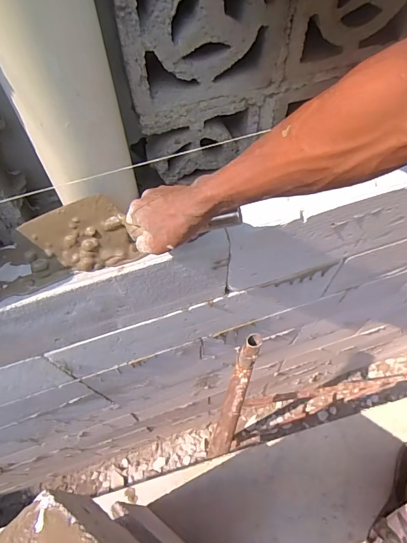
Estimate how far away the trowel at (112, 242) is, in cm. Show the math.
Endpoints: (17, 231), (241, 217)
Physical size ≈ 28.3 cm
Apparent size = √((241 − 17)² + (231 − 217)²) = 224 px
Focal length ≈ 400 px
Depth = focal length × physical size ÷ apparent size = 400 × 28.3 ÷ 224 = 50.5 cm
